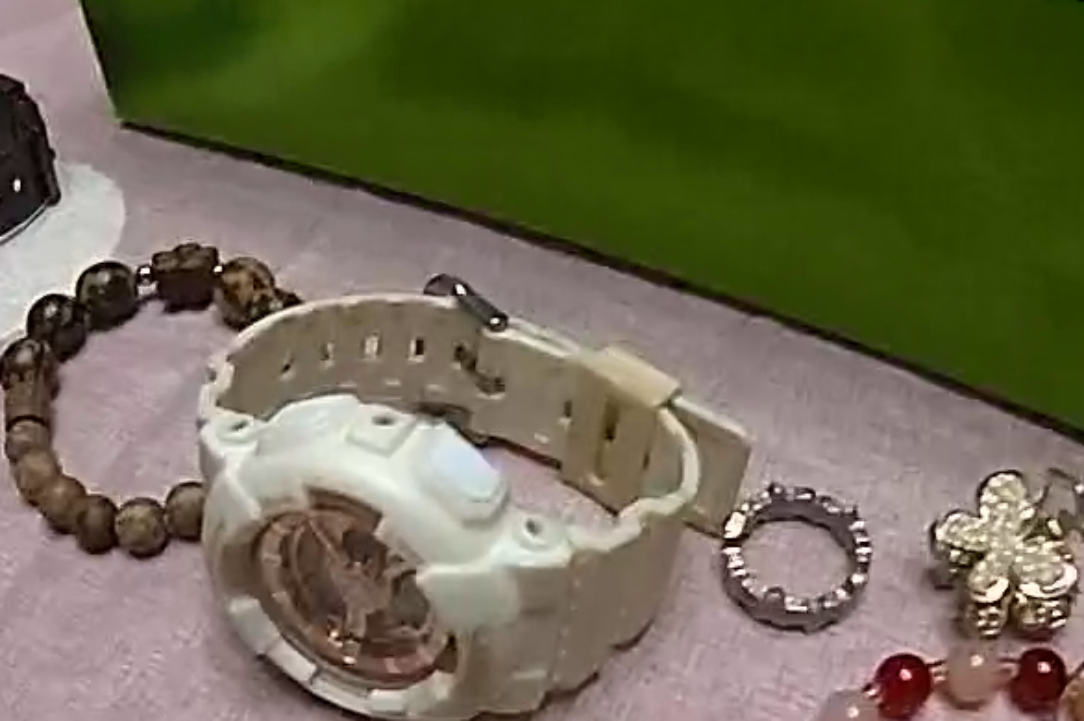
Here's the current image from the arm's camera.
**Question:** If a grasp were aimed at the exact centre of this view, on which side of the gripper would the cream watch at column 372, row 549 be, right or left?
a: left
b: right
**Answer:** a

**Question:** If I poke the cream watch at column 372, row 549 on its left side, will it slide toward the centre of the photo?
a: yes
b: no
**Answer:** a

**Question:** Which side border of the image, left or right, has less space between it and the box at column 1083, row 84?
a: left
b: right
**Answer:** b

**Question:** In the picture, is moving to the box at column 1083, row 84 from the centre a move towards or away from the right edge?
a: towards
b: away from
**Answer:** a

